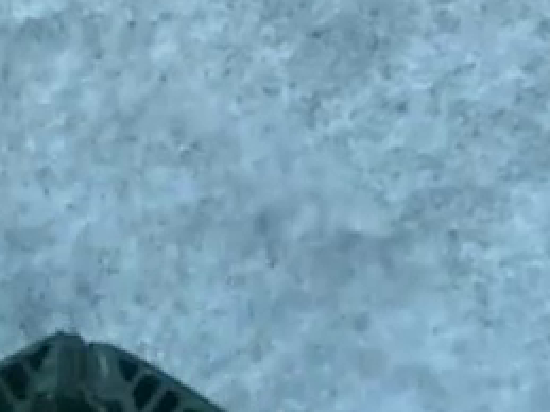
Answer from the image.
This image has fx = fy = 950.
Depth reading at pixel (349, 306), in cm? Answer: 13.5
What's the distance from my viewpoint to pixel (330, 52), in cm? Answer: 14.0
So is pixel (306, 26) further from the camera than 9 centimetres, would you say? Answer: yep
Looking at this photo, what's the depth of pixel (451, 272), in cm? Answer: 13.5
